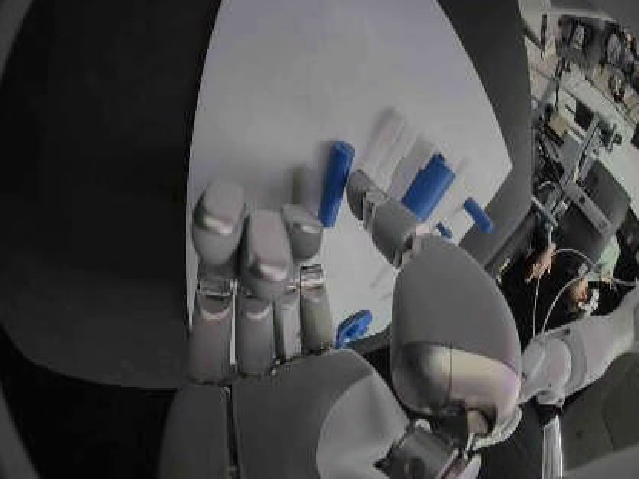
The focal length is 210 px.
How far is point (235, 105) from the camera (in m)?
0.091
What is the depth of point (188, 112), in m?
0.085
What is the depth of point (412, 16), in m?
0.093
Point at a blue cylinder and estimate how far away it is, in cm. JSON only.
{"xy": [427, 188], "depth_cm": 15.1}
